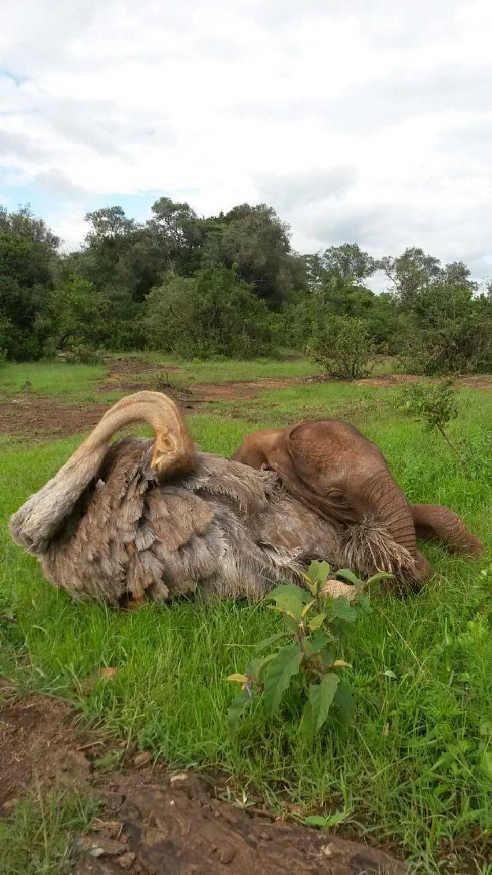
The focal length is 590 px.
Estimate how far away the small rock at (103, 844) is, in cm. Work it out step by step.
Edges: (78, 841), (123, 852)
Actual size ~ 14.1 cm
Size in the image = sqrt((123 - 78)**2 + (852 - 841)**2) = 46 px
Depth = focal length * actual size / size in the image = 590 * 14.1 / 46 = 180.8 cm
